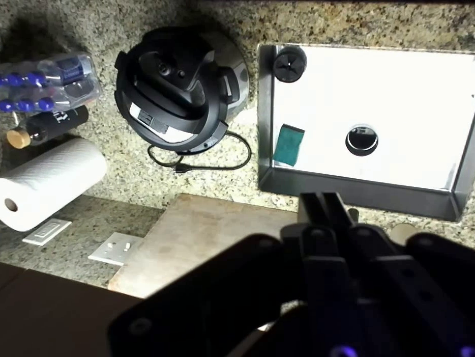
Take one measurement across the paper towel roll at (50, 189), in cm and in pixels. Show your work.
Physical span ≈ 15.2 cm
Edges: (34, 158), (60, 208)
Span in the image = √((60 - 34)² + (208 - 158)²) = 56 px
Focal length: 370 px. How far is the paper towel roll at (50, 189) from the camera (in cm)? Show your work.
Distance = focal length · physical span / span in the image = 370 · 15.2 / 56 = 100.4 cm
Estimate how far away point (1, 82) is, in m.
0.904
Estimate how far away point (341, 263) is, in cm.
10.3
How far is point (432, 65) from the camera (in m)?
0.934
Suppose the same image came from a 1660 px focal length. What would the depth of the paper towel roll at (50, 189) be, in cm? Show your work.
Distance = focal length · physical span / span in the image = 1660 · 15.2 / 56 = 450.6 cm
